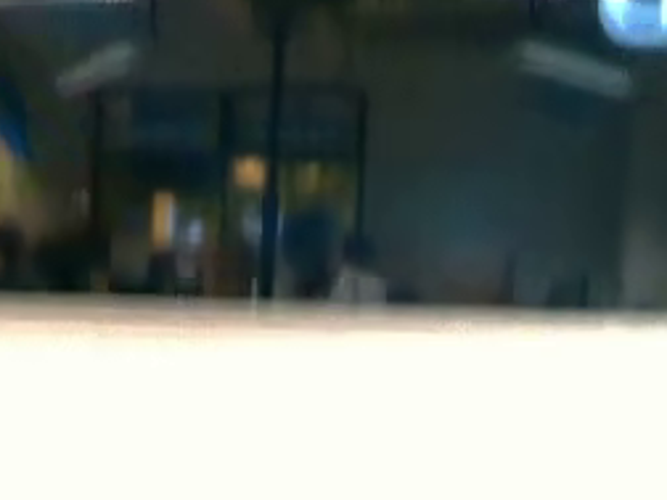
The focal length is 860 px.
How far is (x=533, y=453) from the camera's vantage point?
0.64 meters

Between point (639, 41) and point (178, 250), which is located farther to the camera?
point (178, 250)

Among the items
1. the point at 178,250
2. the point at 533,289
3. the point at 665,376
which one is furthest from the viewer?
the point at 178,250

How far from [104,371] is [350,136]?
11.53 inches

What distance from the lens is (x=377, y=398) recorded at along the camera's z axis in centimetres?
64.6

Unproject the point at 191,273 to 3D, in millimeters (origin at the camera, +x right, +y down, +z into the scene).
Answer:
(-131, 22, 784)

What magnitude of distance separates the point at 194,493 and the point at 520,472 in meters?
0.25

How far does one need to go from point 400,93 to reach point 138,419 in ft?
1.15

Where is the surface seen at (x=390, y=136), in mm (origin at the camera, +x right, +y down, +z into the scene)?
(47, -96, 755)

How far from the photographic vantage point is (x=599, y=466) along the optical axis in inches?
24.84

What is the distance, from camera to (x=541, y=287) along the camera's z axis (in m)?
0.71

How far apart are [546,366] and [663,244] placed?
0.14m

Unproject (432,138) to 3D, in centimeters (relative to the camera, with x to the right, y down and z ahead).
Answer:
(8.2, -9.2, 74.7)

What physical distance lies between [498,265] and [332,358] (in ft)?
0.54

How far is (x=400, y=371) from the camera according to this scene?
64.7cm

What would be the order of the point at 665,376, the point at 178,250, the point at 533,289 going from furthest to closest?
the point at 178,250 → the point at 533,289 → the point at 665,376

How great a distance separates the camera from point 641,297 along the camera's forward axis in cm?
68.6

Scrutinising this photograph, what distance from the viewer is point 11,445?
0.66 m

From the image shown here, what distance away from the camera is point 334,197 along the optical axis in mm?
762

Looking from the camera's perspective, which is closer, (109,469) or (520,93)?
(109,469)

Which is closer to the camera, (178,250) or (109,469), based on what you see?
(109,469)

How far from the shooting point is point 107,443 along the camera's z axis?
65.7cm

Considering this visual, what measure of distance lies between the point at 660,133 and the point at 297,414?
1.165ft
